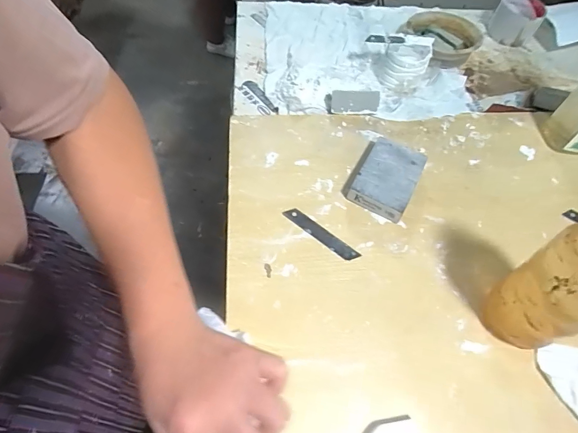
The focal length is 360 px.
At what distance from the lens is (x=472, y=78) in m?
0.604

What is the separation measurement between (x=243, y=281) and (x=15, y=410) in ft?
0.674

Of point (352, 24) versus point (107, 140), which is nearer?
point (107, 140)

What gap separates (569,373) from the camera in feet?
1.130

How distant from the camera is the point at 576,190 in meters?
0.472

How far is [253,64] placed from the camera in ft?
1.969

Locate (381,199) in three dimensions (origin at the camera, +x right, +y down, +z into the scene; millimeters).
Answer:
(110, -20, 422)

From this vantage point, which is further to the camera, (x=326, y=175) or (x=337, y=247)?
(x=326, y=175)

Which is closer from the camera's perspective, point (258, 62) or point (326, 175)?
point (326, 175)

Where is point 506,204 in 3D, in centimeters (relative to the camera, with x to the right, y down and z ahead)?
(27.9, -1.5, 45.2)

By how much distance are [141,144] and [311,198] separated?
207mm

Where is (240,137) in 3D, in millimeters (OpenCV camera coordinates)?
(-66, -108, 491)

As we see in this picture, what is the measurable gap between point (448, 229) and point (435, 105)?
0.724 feet

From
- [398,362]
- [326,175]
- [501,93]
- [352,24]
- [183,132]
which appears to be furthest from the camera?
[183,132]

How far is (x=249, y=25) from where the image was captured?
662 mm

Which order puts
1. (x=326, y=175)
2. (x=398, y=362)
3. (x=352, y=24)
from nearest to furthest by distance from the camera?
(x=398, y=362) → (x=326, y=175) → (x=352, y=24)

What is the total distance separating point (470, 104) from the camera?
1.838 feet

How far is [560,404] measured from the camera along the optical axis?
33.7 cm

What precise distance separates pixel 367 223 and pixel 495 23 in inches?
20.53

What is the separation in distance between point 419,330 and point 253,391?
0.193 m

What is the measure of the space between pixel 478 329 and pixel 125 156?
0.376 meters

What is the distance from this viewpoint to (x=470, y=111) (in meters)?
0.544

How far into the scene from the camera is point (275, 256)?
0.402 meters
